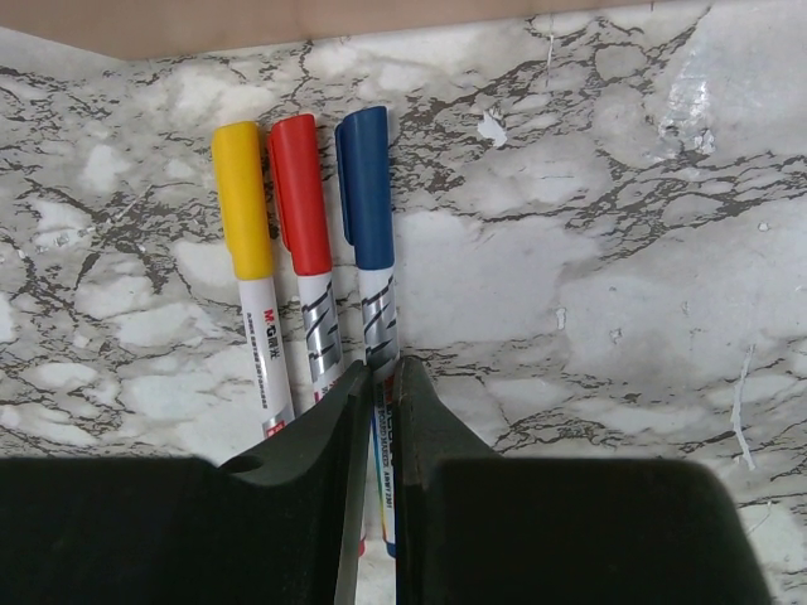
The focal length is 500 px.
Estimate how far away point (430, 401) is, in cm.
10.8
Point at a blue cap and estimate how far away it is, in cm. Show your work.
Pixel: (362, 139)
Edges: (360, 111), (369, 268)
Size in the image = sqrt((369 - 360)**2 + (268 - 111)**2) = 157 px
Actual size ~ 4.0 cm
Depth = focal length * actual size / size in the image = 500 * 4.0 / 157 = 12.7 cm
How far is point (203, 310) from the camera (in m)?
0.154
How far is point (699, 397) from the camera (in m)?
0.150
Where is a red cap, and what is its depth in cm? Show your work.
Pixel: (293, 138)
Edges: (289, 119), (308, 275)
Size in the image = sqrt((308 - 289)**2 + (275 - 119)**2) = 157 px
Actual size ~ 4.1 cm
Depth = focal length * actual size / size in the image = 500 * 4.1 / 157 = 13.1 cm
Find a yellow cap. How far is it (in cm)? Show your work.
Pixel: (236, 144)
Edges: (233, 123), (250, 278)
Size in the image = sqrt((250 - 233)**2 + (278 - 123)**2) = 156 px
Actual size ~ 4.1 cm
Depth = focal length * actual size / size in the image = 500 * 4.1 / 156 = 13.1 cm
